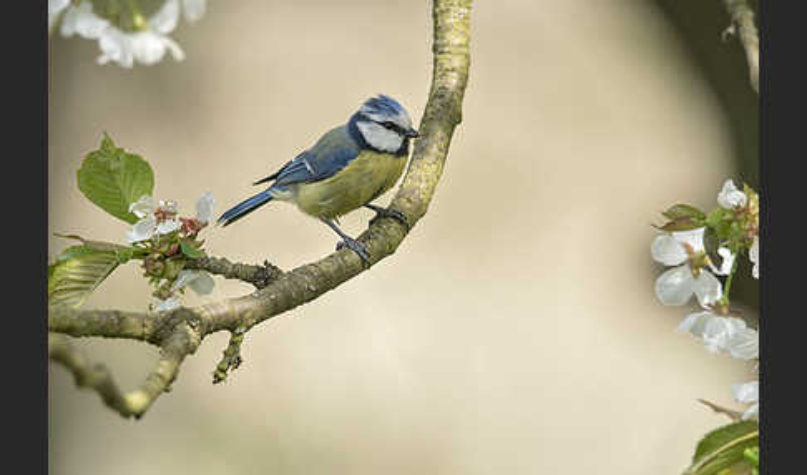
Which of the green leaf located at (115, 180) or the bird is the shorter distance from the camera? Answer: the green leaf
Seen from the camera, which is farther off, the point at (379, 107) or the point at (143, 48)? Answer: the point at (379, 107)
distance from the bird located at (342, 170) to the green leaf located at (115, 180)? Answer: around 8.2 inches
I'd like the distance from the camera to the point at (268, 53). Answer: around 43.4 inches
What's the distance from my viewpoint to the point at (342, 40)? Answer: around 43.7 inches
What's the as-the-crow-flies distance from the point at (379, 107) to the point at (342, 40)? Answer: around 11.7 inches
